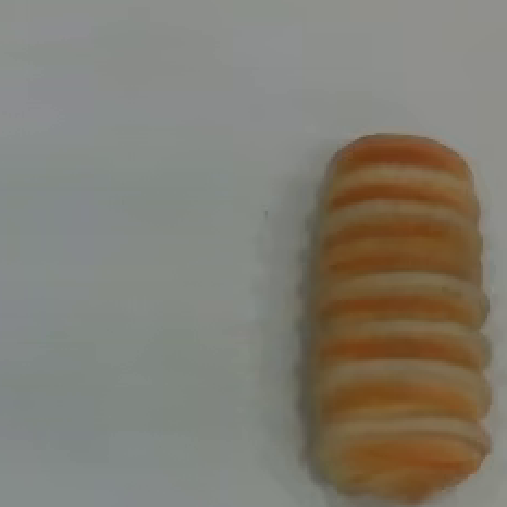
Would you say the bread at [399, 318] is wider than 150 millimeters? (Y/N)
N
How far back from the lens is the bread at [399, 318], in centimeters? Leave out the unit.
47.2
